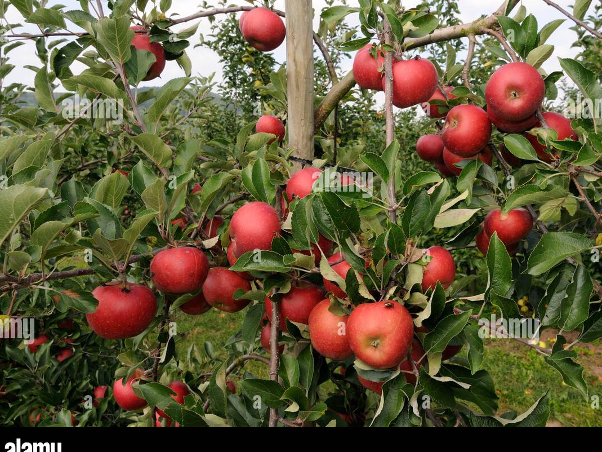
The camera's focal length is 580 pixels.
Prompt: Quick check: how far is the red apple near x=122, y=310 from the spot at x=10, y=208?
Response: 15.2 centimetres.

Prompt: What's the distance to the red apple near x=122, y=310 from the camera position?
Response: 56.8 centimetres.

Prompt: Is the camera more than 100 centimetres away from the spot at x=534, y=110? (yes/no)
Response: No.

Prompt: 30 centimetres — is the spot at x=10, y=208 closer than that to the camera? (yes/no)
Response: No.

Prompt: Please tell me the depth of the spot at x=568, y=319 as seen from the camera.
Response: 50.5 centimetres.

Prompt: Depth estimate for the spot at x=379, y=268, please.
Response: 49.8 centimetres.

